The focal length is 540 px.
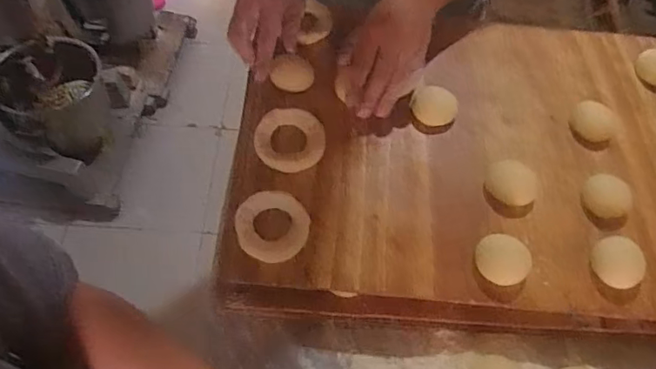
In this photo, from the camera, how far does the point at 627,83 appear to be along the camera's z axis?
72.5 cm

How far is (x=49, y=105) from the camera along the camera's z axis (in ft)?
4.743

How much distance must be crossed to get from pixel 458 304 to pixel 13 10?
1126 mm

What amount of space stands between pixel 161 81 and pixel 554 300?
1.488m

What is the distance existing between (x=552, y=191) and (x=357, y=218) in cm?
22.8

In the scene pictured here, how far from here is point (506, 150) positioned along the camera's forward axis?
0.634 m

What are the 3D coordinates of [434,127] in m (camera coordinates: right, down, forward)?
(0.128, -0.069, 0.646)

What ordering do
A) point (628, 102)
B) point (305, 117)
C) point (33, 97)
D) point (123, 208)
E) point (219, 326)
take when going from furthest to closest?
1. point (123, 208)
2. point (33, 97)
3. point (628, 102)
4. point (305, 117)
5. point (219, 326)

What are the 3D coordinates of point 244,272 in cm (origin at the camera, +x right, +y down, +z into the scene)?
(-8.5, 9.1, 55.3)

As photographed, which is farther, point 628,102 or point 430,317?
point 628,102

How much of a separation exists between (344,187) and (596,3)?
7.626 ft

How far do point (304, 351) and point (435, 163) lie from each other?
0.256 m

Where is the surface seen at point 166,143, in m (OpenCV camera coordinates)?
(-0.524, -0.134, 1.745)

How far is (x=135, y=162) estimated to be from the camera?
1.686 metres

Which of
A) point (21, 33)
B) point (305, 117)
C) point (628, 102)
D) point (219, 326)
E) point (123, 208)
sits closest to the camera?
point (219, 326)

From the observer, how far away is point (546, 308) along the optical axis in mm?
550

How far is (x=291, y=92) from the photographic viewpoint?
25.68 inches

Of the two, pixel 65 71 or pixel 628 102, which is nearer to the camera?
pixel 628 102

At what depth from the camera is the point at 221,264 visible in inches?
22.04

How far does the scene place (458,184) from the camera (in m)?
0.612

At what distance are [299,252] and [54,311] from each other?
236 millimetres

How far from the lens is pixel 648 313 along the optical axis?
0.550 metres

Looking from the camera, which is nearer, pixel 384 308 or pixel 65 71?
pixel 384 308
